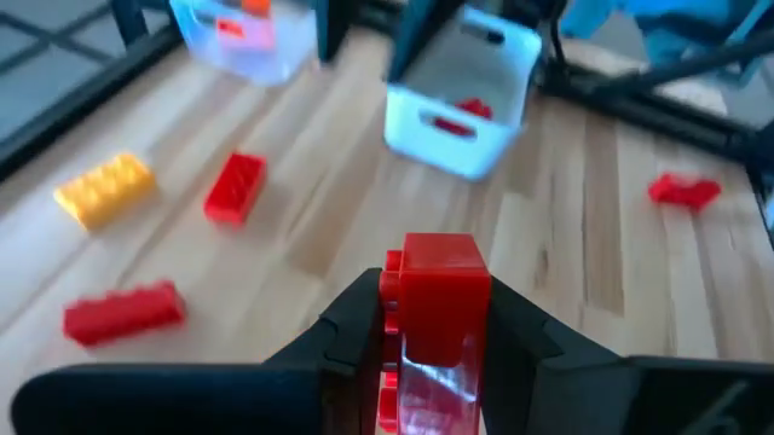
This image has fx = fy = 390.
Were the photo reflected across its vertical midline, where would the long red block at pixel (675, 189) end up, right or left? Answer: left
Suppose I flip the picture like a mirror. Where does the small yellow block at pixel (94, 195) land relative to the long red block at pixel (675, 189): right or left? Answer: right
